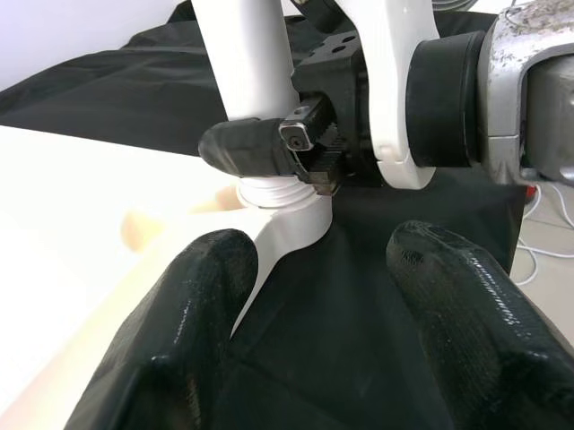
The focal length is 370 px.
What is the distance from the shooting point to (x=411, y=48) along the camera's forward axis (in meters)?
0.118

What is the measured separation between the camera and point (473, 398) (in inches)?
2.51

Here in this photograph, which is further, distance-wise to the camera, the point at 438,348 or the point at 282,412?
the point at 282,412

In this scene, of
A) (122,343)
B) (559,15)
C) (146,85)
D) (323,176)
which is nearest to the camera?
(122,343)

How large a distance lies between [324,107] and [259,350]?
126mm

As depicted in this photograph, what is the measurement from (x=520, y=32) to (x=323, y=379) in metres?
0.156

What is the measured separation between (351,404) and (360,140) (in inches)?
4.61

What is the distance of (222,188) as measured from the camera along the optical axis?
0.794ft

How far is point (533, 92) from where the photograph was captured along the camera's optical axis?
10.2 centimetres

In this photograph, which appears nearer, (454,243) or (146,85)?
(454,243)

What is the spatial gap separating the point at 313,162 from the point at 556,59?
83mm

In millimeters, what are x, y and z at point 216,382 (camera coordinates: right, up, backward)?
(-14, -33, -71)

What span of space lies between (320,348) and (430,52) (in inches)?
5.57

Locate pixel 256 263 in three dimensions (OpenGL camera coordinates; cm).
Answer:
(-1.0, -1.5, -10.6)

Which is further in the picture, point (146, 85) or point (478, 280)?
point (146, 85)

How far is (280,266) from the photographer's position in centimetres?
22.8

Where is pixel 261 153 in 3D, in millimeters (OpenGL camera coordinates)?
(-12, 27, -165)

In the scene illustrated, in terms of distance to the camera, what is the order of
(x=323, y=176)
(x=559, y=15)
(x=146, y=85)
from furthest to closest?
(x=146, y=85) → (x=323, y=176) → (x=559, y=15)

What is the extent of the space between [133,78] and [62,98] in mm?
86

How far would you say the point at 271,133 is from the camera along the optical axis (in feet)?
0.514

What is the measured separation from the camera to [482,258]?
6.9cm

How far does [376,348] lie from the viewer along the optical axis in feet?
0.588

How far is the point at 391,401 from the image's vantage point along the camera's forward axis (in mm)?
161
